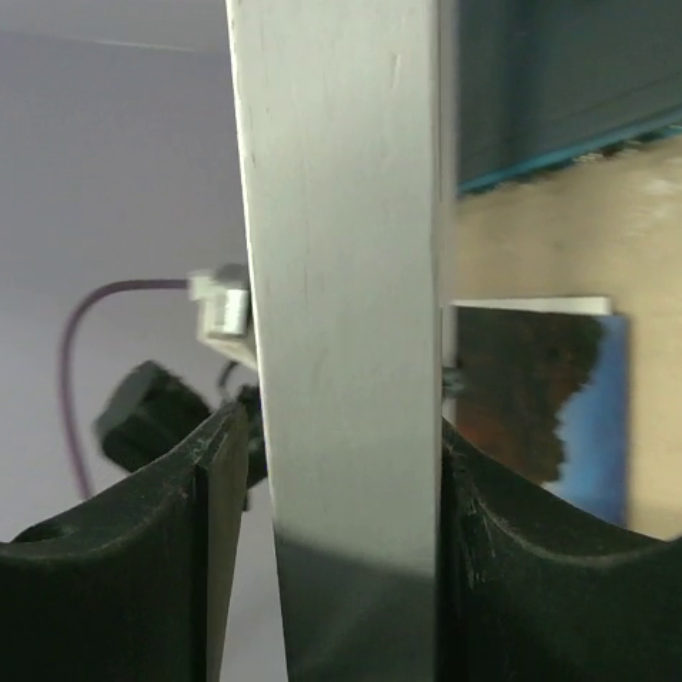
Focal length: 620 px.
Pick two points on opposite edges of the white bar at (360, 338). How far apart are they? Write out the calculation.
Actual size ≈ 2.4 cm
Edge pixels: (257, 340), (438, 338)
Apparent size = √((438 - 257)² + (340 - 338)²) = 181 px
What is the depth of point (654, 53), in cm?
29.8
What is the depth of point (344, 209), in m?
0.079
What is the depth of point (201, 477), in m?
0.096
